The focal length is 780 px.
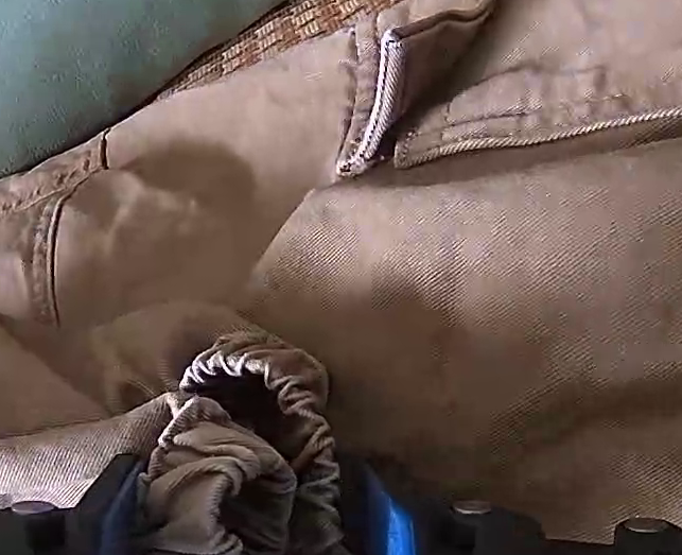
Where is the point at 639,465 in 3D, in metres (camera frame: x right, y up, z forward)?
(0.047, -0.029, 0.116)

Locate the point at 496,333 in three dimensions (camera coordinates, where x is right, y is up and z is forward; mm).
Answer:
(28, -10, 140)

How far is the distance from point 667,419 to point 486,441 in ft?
0.10

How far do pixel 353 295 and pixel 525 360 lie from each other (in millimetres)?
42

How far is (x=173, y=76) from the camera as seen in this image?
1.045 feet

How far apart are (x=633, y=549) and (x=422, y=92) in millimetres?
118

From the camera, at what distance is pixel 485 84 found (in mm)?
168

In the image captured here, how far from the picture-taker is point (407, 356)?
5.88 inches

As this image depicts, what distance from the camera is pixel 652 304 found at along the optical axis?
12.6cm

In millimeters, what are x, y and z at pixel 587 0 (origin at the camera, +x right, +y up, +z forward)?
(54, 59, 159)

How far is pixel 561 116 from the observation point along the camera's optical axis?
0.15m

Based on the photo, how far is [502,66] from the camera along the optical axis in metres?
0.17

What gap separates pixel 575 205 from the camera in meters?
0.14

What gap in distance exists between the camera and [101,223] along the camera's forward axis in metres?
0.23

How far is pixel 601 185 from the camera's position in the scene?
141 millimetres
